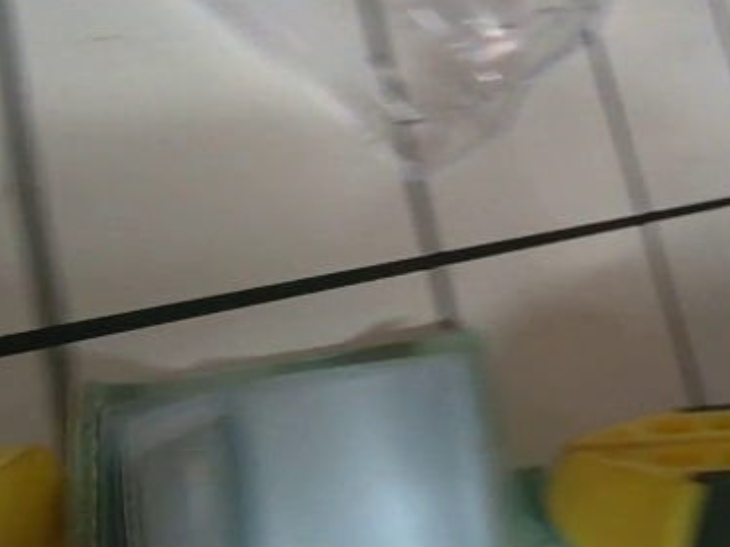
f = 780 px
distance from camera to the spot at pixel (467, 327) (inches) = 8.7
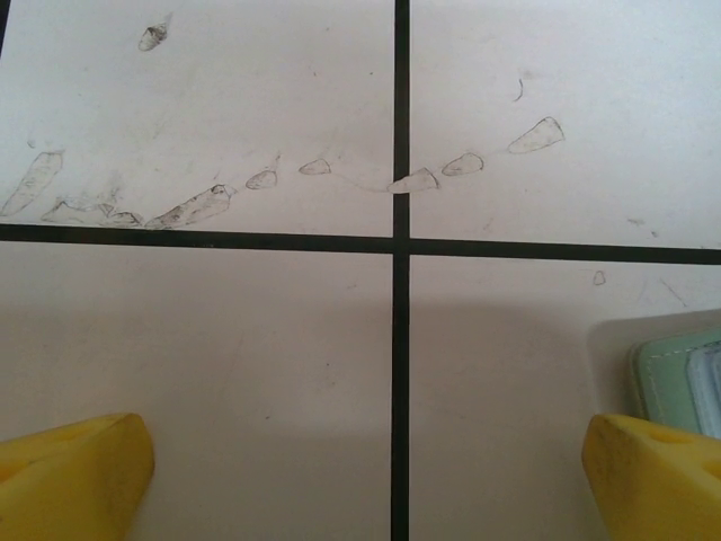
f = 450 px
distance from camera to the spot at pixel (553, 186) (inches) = 4.3
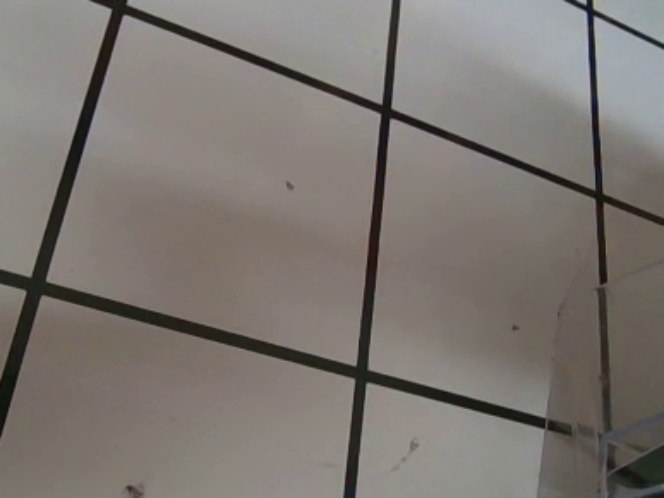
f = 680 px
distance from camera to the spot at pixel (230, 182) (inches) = 8.4
